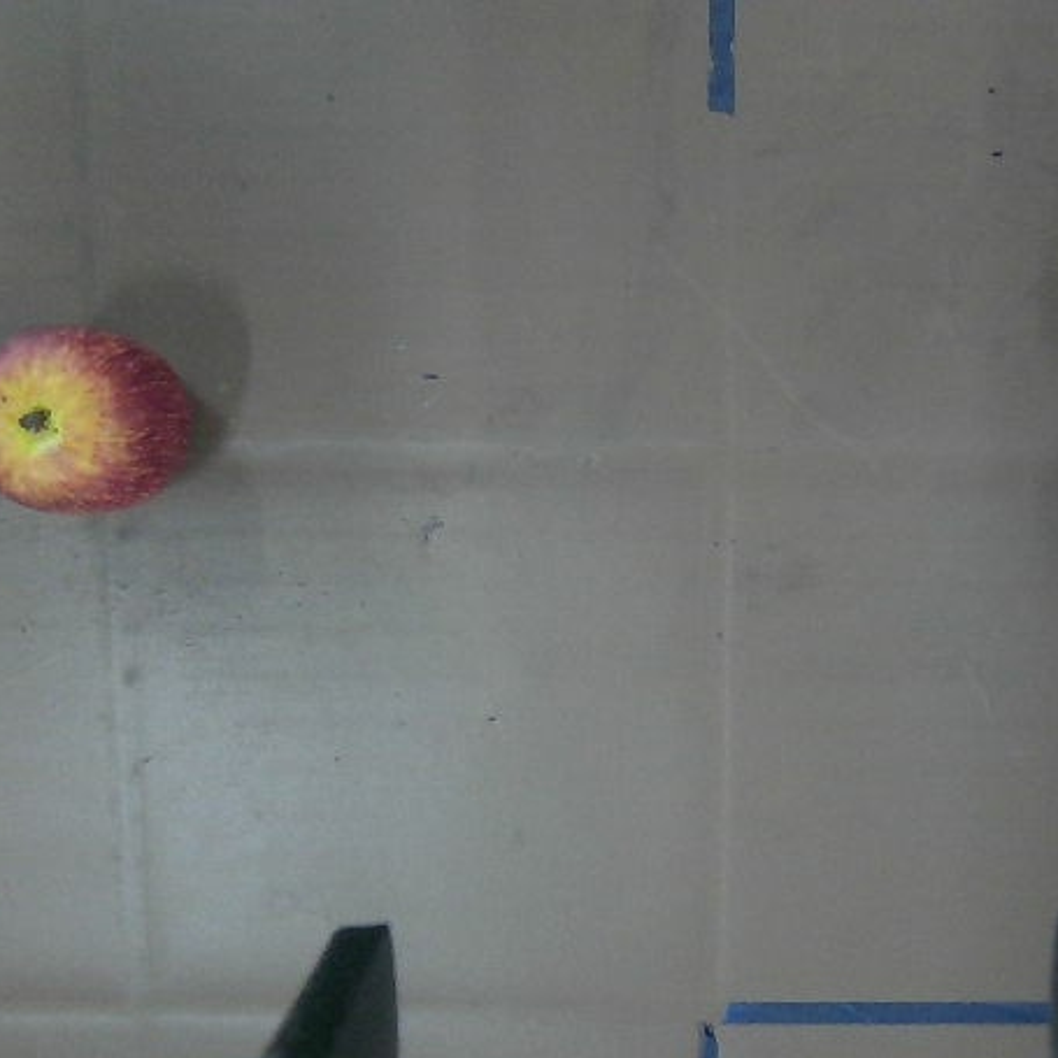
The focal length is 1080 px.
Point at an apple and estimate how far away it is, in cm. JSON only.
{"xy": [82, 424], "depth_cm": 36.6}
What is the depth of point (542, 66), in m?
0.412
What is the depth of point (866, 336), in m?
0.425
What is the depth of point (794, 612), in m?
0.438
